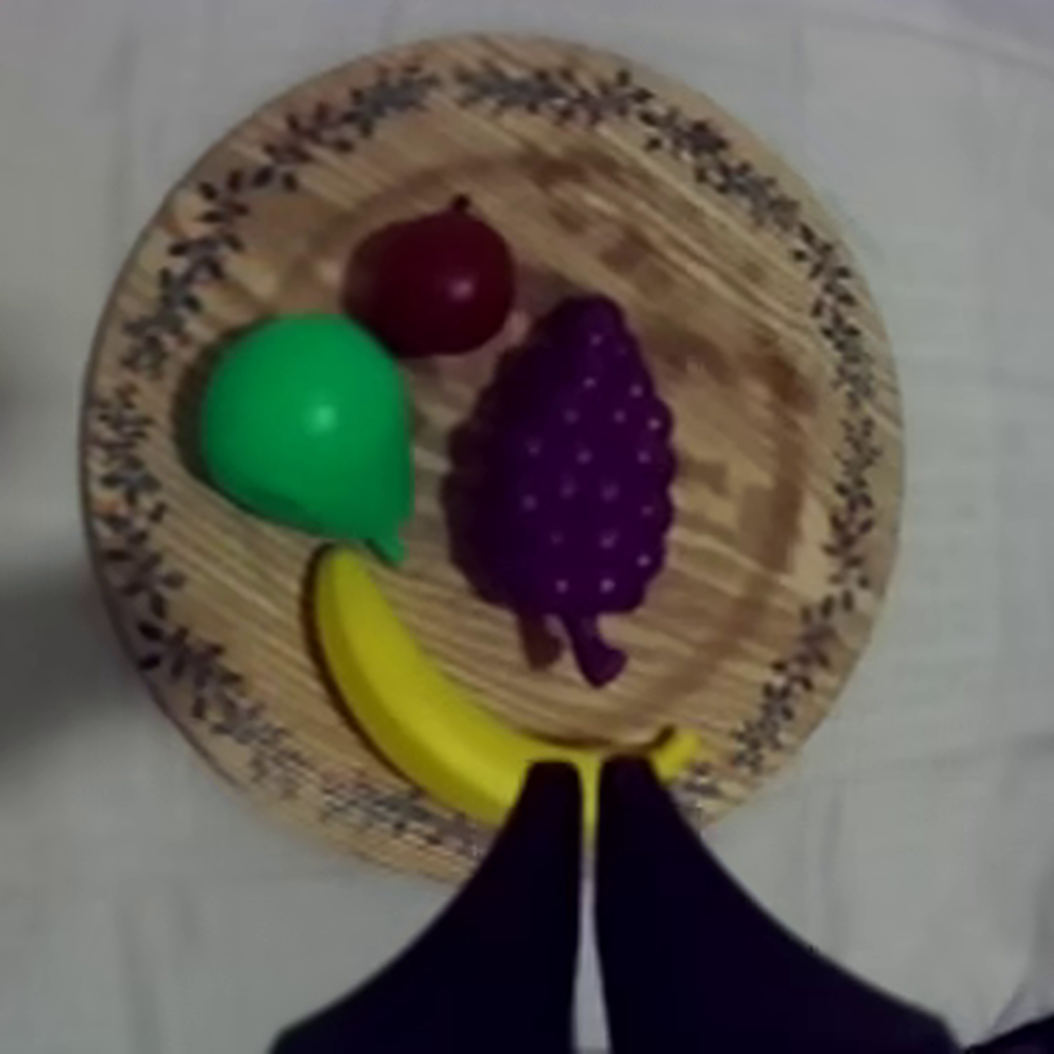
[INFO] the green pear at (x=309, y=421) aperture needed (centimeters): 7
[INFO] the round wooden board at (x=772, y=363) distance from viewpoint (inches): 17
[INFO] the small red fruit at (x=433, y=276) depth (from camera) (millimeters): 352
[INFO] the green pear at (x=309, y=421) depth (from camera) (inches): 13
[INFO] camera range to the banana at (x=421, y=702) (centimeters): 35
